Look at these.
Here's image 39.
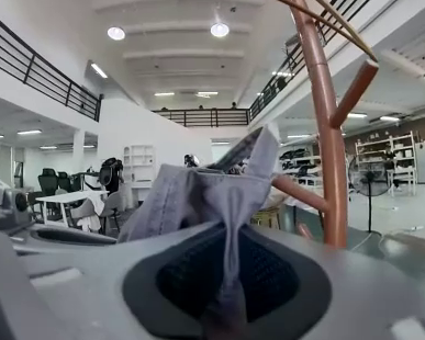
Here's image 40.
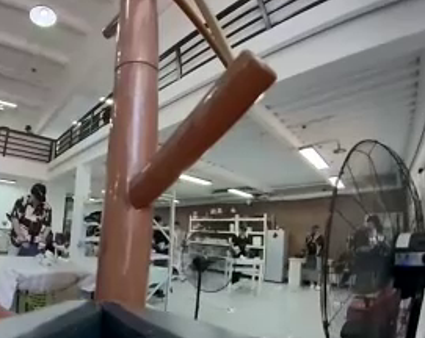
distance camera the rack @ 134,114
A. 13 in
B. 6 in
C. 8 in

B. 6 in

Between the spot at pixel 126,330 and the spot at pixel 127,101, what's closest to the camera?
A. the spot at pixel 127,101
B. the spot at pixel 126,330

B. the spot at pixel 126,330

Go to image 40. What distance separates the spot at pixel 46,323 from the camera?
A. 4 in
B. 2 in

B. 2 in

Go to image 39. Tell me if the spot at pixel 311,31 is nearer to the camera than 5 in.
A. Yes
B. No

B. No

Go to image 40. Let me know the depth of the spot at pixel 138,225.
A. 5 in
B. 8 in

A. 5 in

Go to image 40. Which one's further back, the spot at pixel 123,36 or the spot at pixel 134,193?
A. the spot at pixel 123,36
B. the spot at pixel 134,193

A. the spot at pixel 123,36

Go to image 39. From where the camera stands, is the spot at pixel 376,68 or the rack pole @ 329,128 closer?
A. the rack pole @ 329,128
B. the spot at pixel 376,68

B. the spot at pixel 376,68

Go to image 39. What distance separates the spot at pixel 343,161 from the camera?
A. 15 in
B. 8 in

B. 8 in

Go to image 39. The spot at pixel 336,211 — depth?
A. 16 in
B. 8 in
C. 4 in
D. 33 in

B. 8 in

